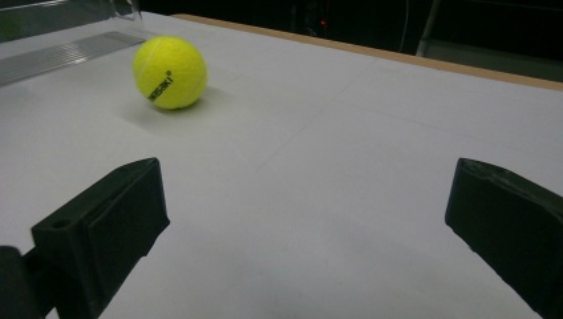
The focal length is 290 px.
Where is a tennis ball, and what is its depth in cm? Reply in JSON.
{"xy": [169, 63], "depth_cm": 24.3}
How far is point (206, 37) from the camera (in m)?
0.47
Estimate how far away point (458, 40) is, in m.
1.33
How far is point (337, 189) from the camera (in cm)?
20.0
